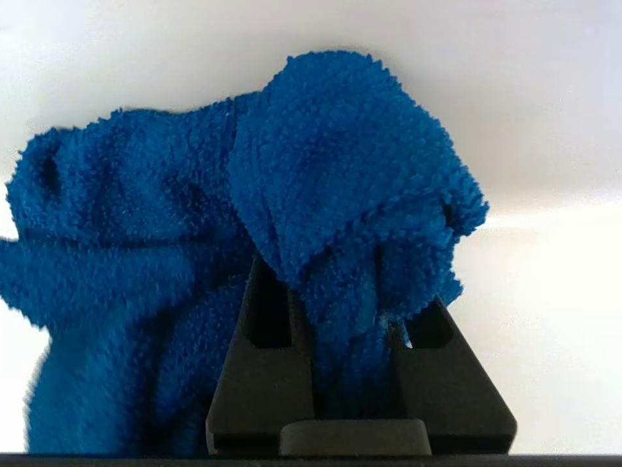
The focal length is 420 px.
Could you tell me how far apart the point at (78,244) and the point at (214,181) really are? 4.9 centimetres
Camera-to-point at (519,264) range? 16.7 centimetres
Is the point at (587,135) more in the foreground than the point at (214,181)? no
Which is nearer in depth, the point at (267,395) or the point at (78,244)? the point at (267,395)
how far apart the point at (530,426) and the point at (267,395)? 13.6 centimetres
